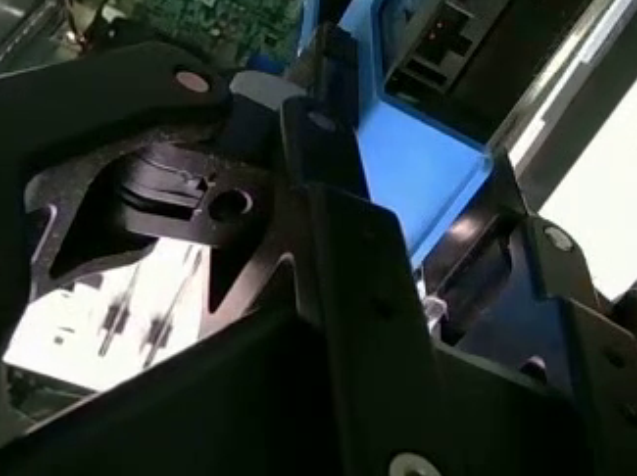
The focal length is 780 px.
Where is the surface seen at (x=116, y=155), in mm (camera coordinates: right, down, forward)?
(-25, -10, 96)

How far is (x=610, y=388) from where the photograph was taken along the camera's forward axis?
9.1 cm

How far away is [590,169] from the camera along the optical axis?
0.551 meters

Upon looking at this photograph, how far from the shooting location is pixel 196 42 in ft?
1.575

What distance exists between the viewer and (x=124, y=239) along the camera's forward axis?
0.351ft

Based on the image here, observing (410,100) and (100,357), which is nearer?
(410,100)

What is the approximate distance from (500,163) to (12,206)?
9.0 cm

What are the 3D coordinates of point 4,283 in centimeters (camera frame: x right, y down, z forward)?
(-2.8, 0.4, 7.0)

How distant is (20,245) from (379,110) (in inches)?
2.72

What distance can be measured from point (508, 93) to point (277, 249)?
0.196 ft

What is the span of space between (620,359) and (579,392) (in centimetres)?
1.1

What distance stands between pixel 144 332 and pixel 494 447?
1.917ft

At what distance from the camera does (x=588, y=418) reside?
0.086m

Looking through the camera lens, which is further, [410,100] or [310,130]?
[410,100]

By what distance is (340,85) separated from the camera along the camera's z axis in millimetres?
137

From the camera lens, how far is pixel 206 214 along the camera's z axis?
4.32 inches

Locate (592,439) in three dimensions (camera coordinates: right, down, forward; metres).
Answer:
(0.029, 0.022, 0.084)

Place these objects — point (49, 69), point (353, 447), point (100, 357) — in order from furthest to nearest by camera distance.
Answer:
point (100, 357)
point (49, 69)
point (353, 447)

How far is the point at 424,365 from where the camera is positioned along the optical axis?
0.081m

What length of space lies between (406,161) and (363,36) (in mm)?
32

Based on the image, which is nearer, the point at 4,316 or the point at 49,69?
the point at 4,316

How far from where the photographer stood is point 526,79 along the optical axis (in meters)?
0.133

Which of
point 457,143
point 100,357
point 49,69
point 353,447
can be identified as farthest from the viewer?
point 100,357
